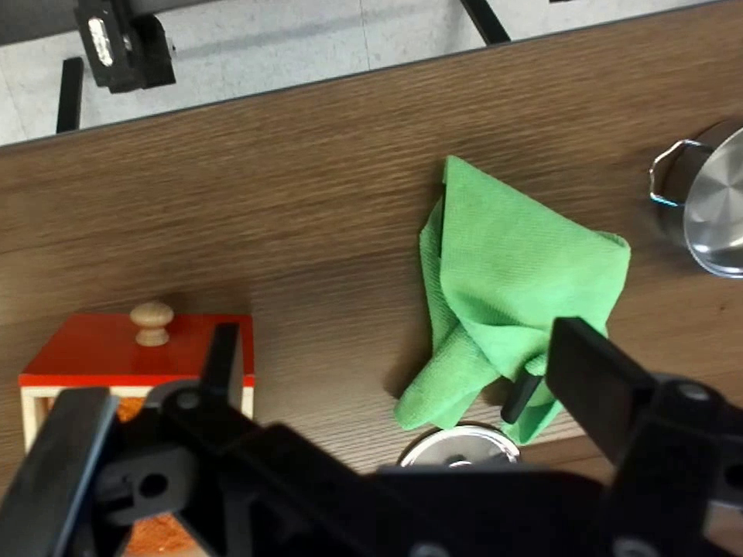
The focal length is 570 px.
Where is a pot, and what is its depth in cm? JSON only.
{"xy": [738, 197], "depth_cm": 35.4}
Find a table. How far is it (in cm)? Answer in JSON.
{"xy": [193, 202], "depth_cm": 35.0}
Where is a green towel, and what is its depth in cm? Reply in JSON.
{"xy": [522, 271], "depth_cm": 30.7}
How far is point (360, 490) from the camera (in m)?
0.086
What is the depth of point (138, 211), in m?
0.351
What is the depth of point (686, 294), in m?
0.389
